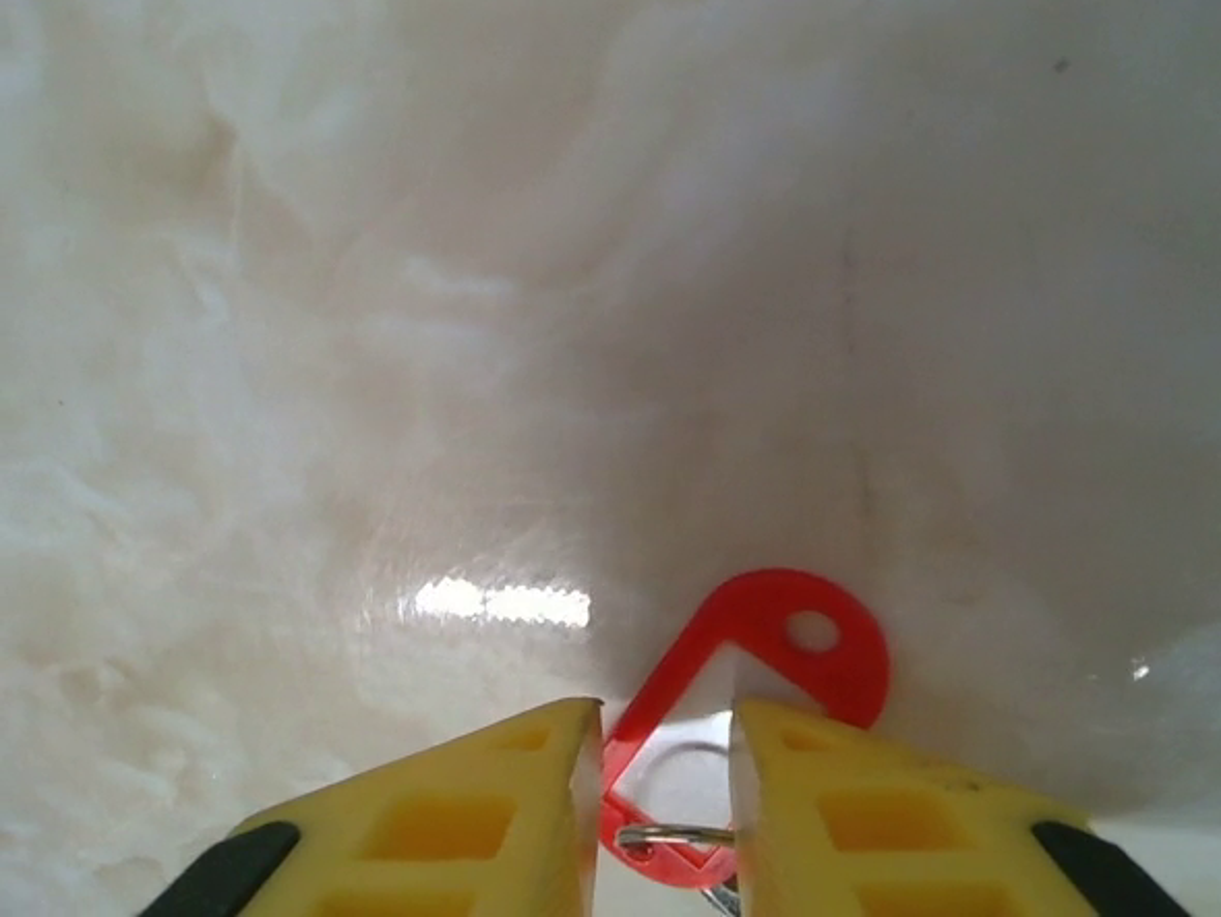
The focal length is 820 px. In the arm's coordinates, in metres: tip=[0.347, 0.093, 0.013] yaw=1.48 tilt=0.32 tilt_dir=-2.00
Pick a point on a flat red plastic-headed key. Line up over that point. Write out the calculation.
Flat red plastic-headed key: at (770, 648)
Going straight down, the gripper lands at: (679, 711)
Offset right in the image ~ 0.011 m
Offset up in the image ~ 0.011 m
Image right, in the arm's axes = (cos(yaw), sin(yaw)) = (cos(1.48), sin(1.48)) = (0.091, 0.996)
Image up, in the arm's axes = (-sin(yaw), cos(yaw)) = (-0.996, 0.091)
Move = offset right * image right + offset up * image up = 0.011 * (0.091, 0.996) + 0.011 * (-0.996, 0.091) = (-0.010, 0.012) m
New position = tip + move = (0.347, 0.093) + (-0.010, 0.012) = (0.337, 0.105) m
Length of the move = sqrt((-0.010)**2 + 0.012**2) = 0.016 m
Lined up before moving (within 0.02 m)? 0.016 < 0.02, so yes
